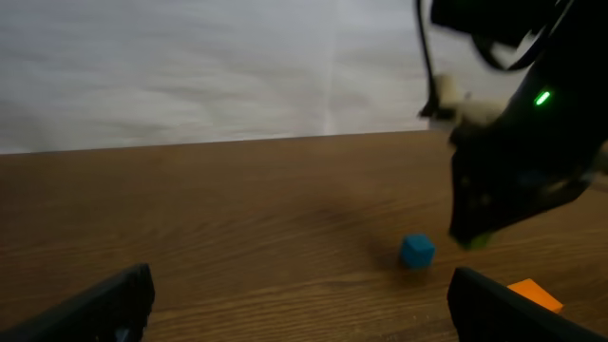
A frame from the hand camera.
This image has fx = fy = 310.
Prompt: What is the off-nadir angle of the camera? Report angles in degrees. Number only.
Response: 62

